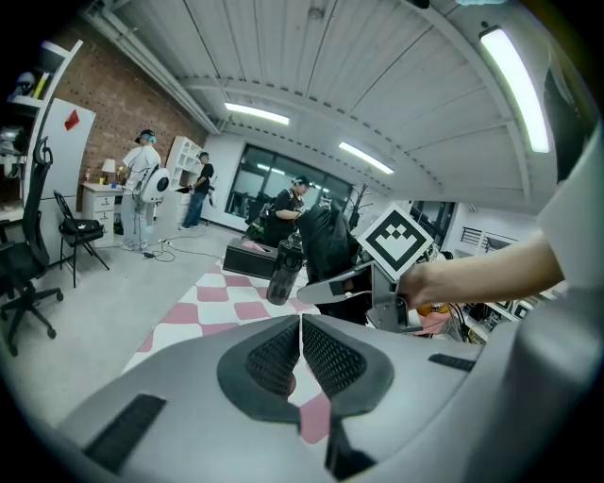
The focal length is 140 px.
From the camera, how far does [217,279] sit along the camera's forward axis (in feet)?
1.360

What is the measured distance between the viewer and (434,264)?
14.6 cm

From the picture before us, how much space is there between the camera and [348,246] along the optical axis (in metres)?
0.194

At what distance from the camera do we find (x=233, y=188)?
3.989 meters

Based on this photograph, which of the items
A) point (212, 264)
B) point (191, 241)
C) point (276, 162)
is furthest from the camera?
point (276, 162)

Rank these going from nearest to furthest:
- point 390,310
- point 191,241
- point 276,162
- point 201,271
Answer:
point 390,310
point 201,271
point 191,241
point 276,162

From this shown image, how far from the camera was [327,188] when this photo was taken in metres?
4.389

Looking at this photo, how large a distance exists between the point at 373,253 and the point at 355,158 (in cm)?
412.7

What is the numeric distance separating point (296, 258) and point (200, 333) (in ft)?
0.928

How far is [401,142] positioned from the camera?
76.49 inches

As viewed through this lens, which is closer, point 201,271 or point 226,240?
point 201,271

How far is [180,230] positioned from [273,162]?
3183 millimetres

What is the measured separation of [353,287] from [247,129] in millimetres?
4912

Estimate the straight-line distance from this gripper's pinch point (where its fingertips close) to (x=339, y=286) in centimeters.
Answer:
7.8

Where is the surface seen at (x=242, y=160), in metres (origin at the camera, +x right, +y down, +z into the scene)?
(-1.845, -2.545, 3.818)

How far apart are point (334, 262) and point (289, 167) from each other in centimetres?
462.2

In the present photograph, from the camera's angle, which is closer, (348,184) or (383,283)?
(383,283)

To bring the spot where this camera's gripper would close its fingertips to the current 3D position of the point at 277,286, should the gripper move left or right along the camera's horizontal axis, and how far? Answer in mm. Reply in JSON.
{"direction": "left", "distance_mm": 79}

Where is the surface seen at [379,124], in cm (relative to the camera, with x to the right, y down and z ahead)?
(129.0, -197.7, 178.2)

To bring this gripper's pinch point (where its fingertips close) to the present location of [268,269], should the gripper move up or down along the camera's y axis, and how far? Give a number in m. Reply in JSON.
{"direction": "down", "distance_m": 0.045}

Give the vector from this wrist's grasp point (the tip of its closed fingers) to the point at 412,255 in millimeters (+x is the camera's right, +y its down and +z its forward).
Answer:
(112, -41, 21)

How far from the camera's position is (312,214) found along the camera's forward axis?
234mm

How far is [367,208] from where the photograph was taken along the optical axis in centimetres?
430.1

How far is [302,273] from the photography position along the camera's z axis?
0.725 metres

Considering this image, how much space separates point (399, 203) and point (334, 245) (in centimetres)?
516.7

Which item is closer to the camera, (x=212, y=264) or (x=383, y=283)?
(x=383, y=283)

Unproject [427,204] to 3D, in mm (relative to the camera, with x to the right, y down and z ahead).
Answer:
(4799, -1517, 4339)
